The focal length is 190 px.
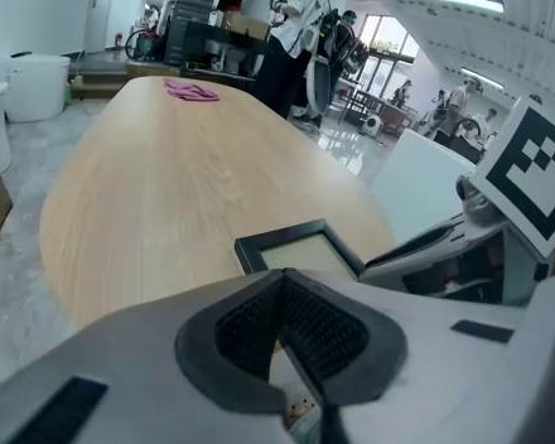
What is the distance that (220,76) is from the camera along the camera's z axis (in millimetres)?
1638

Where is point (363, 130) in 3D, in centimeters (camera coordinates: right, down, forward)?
(169.7, -171.1, 318.2)

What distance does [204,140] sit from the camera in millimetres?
290

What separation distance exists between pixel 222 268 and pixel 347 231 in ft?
0.520

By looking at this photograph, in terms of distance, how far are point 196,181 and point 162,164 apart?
0.055 meters

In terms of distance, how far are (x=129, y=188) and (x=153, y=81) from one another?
2.039ft

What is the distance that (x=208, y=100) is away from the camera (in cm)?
46.2

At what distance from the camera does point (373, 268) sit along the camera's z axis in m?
0.163

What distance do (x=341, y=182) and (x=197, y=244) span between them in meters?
0.269

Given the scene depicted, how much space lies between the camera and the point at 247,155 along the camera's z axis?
0.296m

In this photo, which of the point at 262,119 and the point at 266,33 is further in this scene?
the point at 266,33

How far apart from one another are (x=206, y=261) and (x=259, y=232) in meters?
0.061

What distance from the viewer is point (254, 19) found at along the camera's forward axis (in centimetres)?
146.8

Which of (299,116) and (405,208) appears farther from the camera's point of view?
(299,116)

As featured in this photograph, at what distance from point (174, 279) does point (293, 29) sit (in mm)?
1551

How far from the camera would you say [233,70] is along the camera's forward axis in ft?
6.771

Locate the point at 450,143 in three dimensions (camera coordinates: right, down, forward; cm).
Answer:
(127.4, -50.1, 100.9)

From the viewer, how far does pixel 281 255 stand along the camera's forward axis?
17.7 centimetres

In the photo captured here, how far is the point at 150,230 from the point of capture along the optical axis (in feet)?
0.496

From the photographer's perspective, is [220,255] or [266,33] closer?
[220,255]

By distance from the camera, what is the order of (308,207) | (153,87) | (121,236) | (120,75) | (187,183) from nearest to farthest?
(121,236) → (187,183) → (308,207) → (153,87) → (120,75)

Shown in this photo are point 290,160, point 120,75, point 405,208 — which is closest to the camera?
point 290,160

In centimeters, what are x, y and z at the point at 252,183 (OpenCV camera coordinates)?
(-3.3, -5.1, 24.8)
